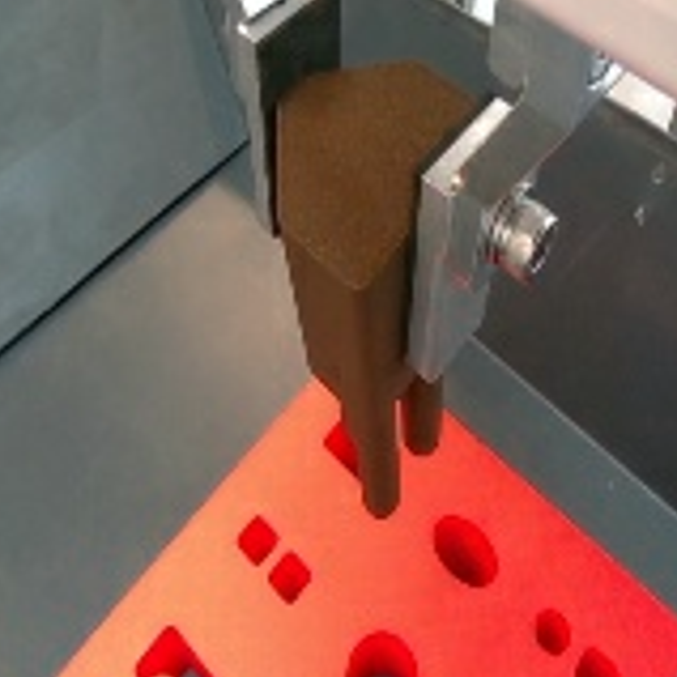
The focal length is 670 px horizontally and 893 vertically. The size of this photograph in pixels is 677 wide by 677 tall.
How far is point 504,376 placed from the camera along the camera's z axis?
18.21 inches

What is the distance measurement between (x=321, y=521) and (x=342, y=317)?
0.245m

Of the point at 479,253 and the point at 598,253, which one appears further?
the point at 598,253

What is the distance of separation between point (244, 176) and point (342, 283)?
46.8 cm

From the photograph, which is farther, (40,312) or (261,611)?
(40,312)

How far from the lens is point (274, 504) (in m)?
0.363

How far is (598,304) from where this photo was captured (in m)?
0.392

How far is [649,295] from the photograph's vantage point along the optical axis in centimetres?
36.4

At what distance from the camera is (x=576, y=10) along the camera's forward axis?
7.4cm

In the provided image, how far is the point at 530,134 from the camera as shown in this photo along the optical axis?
110 millimetres

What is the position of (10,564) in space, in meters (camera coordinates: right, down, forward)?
(-0.204, 0.106, 0.403)

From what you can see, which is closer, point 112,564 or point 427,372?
point 427,372

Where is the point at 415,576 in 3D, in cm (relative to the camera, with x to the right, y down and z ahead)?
(4.0, 9.3, 34.1)

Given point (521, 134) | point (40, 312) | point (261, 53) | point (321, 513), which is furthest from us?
point (40, 312)

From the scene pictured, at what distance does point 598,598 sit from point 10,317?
418mm

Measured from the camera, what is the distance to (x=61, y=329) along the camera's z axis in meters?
0.494

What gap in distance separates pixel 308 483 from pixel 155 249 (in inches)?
9.33

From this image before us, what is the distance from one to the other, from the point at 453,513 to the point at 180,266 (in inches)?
10.73

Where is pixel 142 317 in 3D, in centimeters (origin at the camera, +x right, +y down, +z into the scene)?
(-14.7, -1.2, 49.8)

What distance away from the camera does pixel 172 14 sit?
54.2 centimetres

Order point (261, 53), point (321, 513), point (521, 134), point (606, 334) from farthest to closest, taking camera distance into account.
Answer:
point (606, 334)
point (321, 513)
point (261, 53)
point (521, 134)

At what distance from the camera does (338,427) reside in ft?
1.280

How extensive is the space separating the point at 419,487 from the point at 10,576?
25.4 cm
